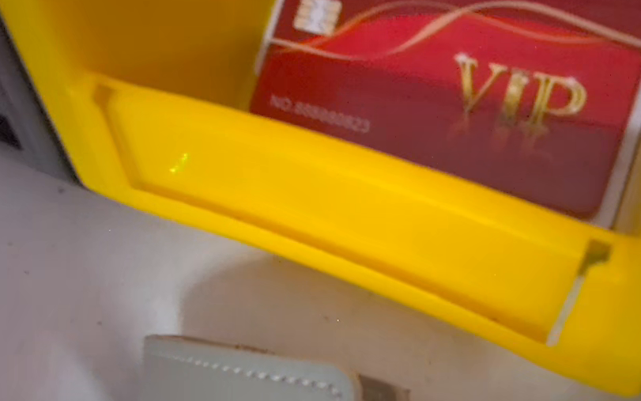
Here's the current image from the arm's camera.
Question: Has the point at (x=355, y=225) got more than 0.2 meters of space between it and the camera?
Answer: nope

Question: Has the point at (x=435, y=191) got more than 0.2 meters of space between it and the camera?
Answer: nope

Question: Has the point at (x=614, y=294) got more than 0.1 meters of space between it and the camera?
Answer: nope

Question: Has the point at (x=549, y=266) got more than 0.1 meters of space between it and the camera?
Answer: nope

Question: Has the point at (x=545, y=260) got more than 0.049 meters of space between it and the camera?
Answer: yep

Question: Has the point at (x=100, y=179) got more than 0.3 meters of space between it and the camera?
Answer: nope

